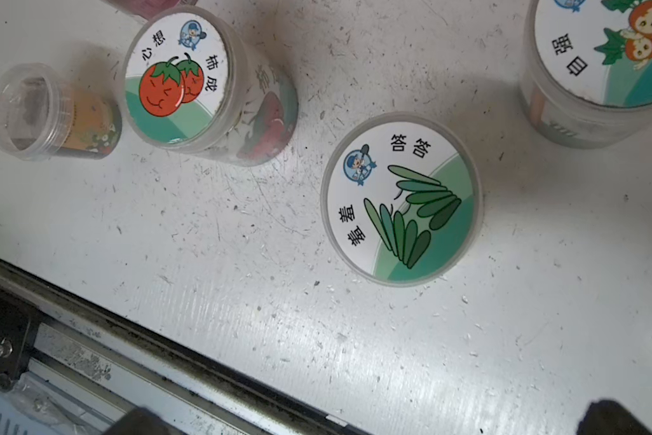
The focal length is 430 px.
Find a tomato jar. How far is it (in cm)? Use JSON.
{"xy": [212, 101], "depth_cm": 25.0}
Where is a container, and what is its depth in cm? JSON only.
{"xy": [623, 30], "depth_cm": 19.4}
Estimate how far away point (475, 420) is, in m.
0.277
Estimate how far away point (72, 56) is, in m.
0.397
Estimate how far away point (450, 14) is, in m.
0.304
